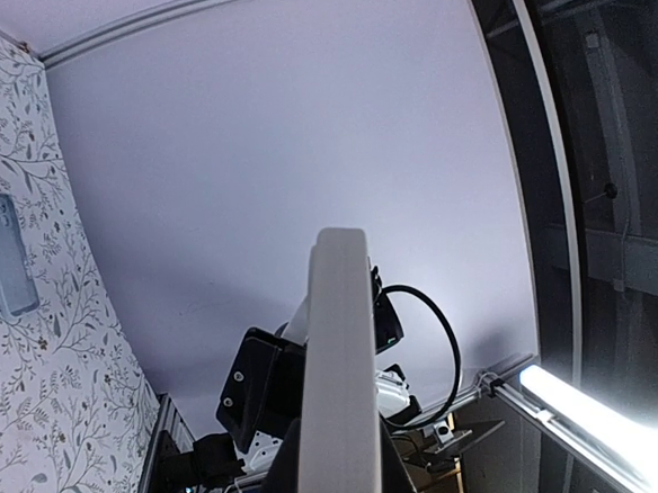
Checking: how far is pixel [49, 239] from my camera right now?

Approximately 45.9 cm.

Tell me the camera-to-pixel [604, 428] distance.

Approximately 52.4 cm.

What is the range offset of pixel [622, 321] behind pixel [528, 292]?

Approximately 114.8 cm.

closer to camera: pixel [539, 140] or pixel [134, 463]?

Pixel [134, 463].

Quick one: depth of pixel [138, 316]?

Approximately 69.0 cm.

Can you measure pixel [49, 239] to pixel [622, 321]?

Approximately 295.2 cm.

